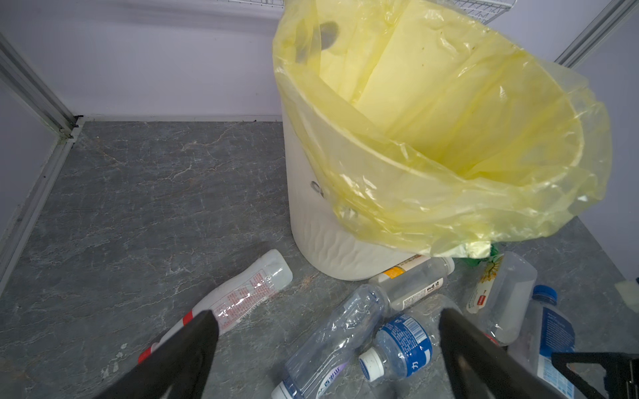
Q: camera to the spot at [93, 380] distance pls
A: 27.9 cm from the camera.
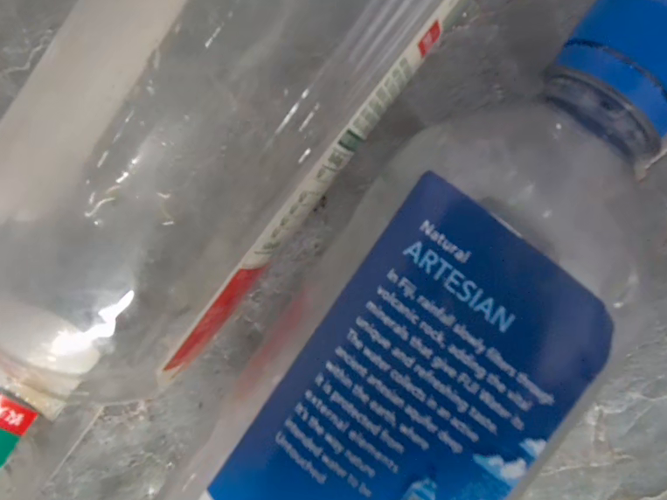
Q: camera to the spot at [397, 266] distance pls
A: 11.2 cm from the camera.
